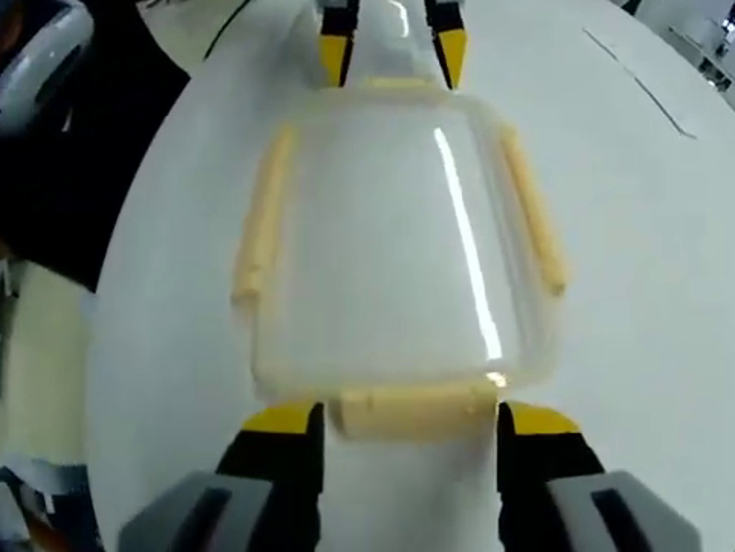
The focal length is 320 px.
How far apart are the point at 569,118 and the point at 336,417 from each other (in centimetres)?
28.4

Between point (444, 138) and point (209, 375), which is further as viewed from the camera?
point (444, 138)

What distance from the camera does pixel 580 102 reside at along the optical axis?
226 mm

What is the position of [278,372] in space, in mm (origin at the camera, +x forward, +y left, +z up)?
(136, 40, -43)

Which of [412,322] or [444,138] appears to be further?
[444,138]

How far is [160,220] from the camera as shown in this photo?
17.6 centimetres

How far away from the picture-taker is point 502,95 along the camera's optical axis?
22.2 cm

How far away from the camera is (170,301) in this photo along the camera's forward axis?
0.15 meters

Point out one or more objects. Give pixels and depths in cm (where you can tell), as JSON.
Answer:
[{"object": "box", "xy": [389, 240], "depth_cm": 16.1}, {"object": "dark sleeve", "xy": [38, 125]}]

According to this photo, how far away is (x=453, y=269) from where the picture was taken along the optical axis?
0.504ft

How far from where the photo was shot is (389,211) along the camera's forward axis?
0.17m

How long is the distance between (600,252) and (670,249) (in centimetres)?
8.0

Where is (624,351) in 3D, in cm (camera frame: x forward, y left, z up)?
(13.0, -13.8, -4.3)

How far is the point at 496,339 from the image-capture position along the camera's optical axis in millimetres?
138

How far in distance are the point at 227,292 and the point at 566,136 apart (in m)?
0.26

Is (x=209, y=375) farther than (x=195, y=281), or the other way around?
(x=195, y=281)

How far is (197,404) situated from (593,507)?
155 mm

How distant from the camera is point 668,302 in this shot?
139 millimetres
